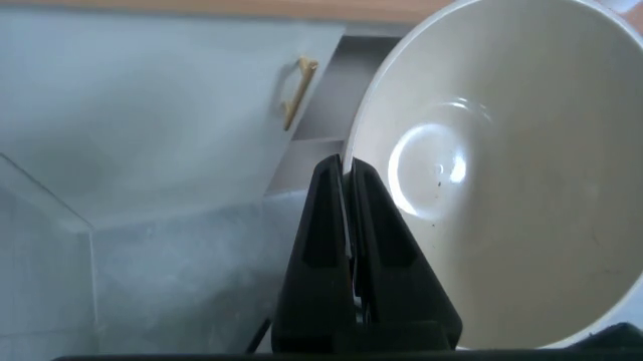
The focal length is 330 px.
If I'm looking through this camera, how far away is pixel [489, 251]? About 17.5 cm
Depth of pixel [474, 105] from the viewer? About 16.9 cm
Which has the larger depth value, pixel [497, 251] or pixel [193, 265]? Pixel [193, 265]
